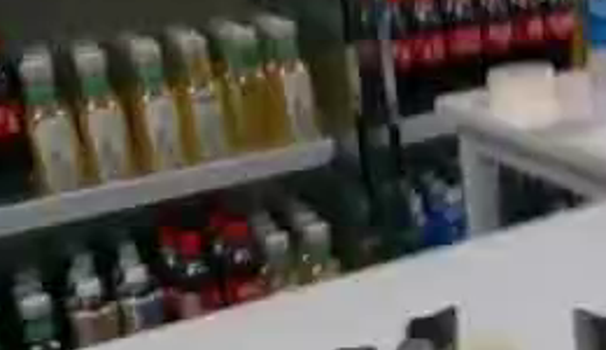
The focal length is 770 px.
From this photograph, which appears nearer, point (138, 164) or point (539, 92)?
point (539, 92)

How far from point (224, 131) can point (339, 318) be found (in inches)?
31.07

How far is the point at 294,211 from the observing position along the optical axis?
4.673 feet

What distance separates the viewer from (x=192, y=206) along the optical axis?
4.634 feet

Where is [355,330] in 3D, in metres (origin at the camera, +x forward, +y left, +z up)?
(0.483, -0.034, -0.095)

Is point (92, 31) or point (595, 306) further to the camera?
point (92, 31)

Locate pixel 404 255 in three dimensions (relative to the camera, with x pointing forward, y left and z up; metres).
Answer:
(1.264, -0.169, -0.132)

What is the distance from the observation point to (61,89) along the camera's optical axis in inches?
48.21

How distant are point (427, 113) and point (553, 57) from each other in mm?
329

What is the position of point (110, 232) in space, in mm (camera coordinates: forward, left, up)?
(1422, 316, -96)

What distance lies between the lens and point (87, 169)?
122.3cm

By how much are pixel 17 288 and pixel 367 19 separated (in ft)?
2.207

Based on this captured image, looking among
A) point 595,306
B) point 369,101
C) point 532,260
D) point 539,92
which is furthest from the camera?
point 369,101

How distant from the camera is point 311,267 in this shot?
4.356ft

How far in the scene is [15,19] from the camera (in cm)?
144.9

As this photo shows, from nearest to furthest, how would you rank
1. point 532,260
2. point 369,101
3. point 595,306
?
point 595,306
point 532,260
point 369,101

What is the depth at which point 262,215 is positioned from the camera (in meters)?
1.415

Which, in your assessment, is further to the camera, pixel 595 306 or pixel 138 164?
pixel 138 164

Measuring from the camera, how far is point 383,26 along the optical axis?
1.188 metres

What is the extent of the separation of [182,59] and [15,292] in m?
0.435

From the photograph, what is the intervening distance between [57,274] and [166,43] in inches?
16.32

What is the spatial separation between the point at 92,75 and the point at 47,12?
1.077ft

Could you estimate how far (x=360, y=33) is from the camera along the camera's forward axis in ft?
3.849
